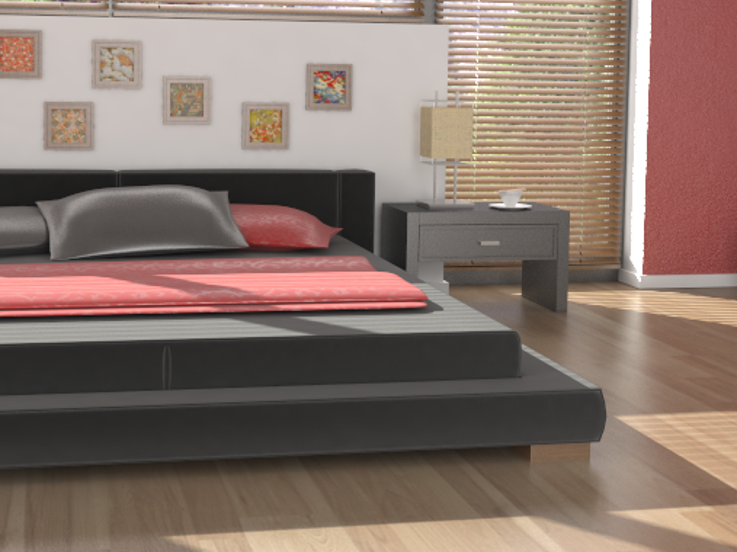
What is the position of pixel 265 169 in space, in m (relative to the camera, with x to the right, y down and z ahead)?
(-0.43, -0.45, 5.37)

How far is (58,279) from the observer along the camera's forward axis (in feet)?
12.3

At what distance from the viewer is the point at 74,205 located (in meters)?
4.63

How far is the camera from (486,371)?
340cm

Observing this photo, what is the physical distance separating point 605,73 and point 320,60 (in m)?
1.51

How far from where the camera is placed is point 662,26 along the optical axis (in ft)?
19.5

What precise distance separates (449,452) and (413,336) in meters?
0.32

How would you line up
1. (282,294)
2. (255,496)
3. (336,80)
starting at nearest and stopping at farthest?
1. (255,496)
2. (282,294)
3. (336,80)

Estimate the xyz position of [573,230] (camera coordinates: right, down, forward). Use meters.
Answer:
(0.97, -0.22, 6.20)

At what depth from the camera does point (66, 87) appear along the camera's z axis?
206 inches

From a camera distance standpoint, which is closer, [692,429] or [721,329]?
[692,429]

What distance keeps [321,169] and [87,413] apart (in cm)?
271

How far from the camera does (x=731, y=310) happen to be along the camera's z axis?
5.59m

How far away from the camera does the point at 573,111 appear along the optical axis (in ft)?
20.1

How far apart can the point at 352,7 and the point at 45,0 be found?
4.52ft

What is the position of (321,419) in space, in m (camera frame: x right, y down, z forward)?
(-0.11, 0.34, 3.14)

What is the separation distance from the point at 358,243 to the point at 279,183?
0.42 m

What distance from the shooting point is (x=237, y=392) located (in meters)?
3.18

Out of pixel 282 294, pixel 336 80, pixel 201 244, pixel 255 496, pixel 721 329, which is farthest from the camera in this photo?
pixel 336 80

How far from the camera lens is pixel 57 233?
4582mm

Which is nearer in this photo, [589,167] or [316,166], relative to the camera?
[316,166]

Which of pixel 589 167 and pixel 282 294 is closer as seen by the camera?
pixel 282 294

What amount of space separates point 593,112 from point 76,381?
364cm
